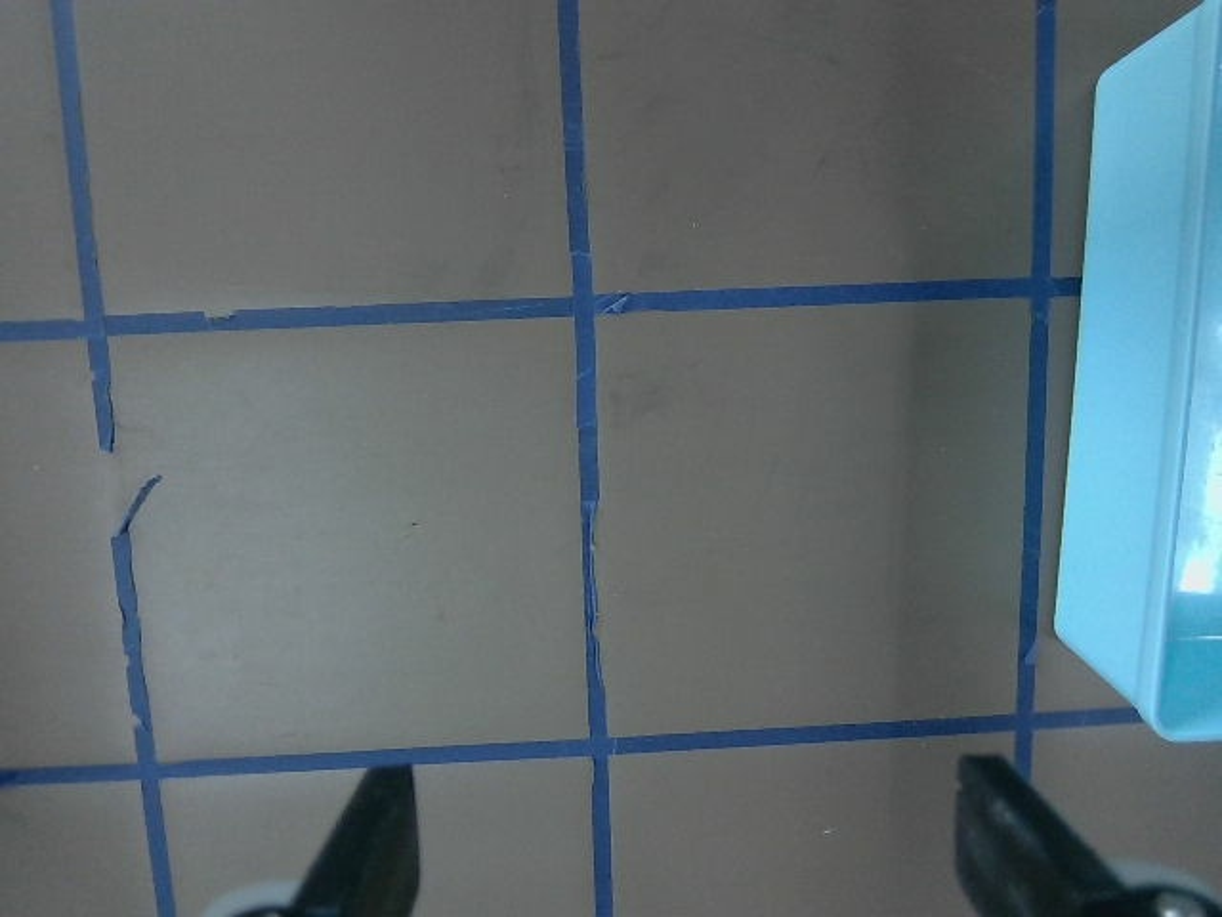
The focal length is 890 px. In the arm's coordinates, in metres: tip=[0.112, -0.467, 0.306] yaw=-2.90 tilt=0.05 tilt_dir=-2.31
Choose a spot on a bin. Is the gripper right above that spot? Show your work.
Bin: at (1117, 383)
Going straight down, the gripper lands at: (617, 518)
Gap right in the image ≈ 0.238 m
Gap up in the image ≈ 0.067 m
Image right, in the arm's axes = (cos(yaw), sin(yaw)) = (cos(-2.90), sin(-2.90)) = (-0.971, -0.239)
Image up, in the arm's axes = (-sin(yaw), cos(yaw)) = (0.239, -0.971)
Move = gap right * image right + gap up * image up = 0.238 * (-0.971, -0.239) + 0.067 * (0.239, -0.971) = (-0.215, -0.122) m
New position = tip + move = (0.112, -0.467) + (-0.215, -0.122) = (-0.103, -0.589) m
Length of the move = sqrt((-0.215)^2 + (-0.122)^2) = 0.247 m
Lined up (within 0.02 m)? 0.247 >= 0.02, so no
